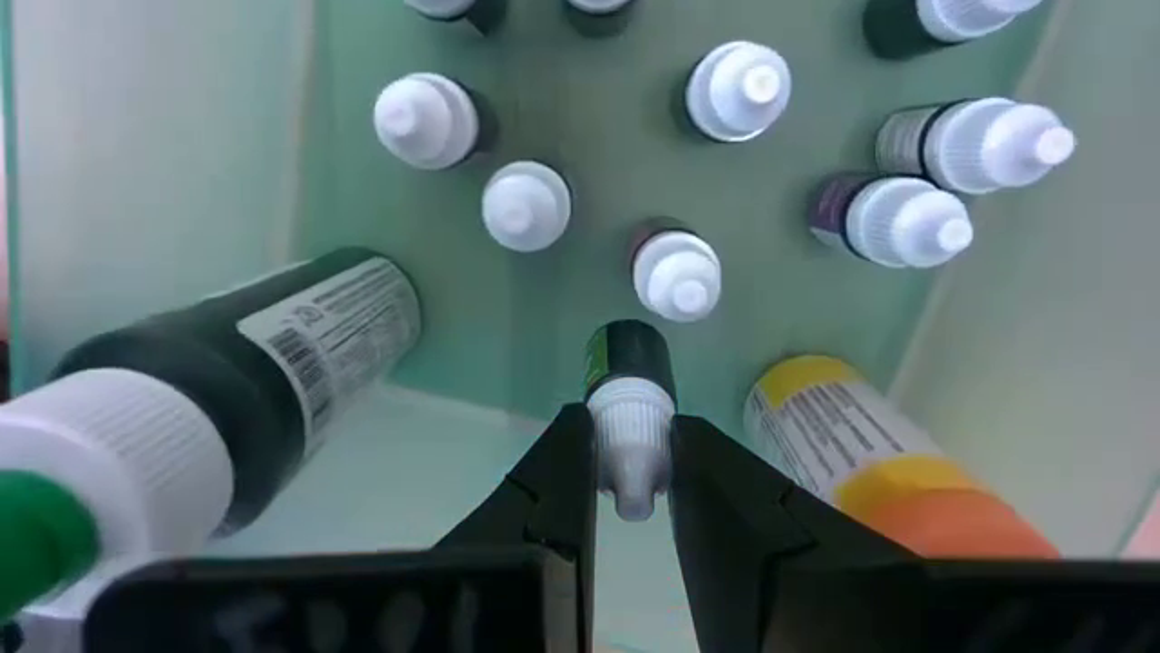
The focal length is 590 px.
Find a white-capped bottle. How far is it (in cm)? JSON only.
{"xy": [985, 146], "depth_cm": 10.4}
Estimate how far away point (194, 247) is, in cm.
15.4
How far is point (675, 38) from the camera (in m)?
0.137
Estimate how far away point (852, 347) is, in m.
0.158
